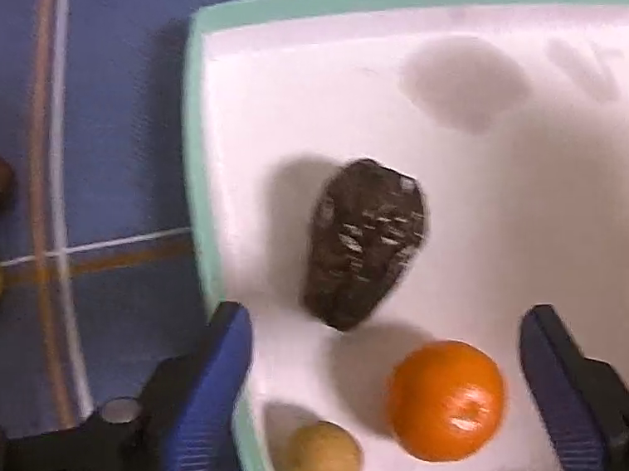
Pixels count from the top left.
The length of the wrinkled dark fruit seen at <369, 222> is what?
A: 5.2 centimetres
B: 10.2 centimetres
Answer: A: 5.2 centimetres
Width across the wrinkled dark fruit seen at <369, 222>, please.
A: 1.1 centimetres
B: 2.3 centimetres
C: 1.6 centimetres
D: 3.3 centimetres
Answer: D: 3.3 centimetres
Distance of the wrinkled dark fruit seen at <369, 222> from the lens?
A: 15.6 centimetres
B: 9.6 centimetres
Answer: A: 15.6 centimetres
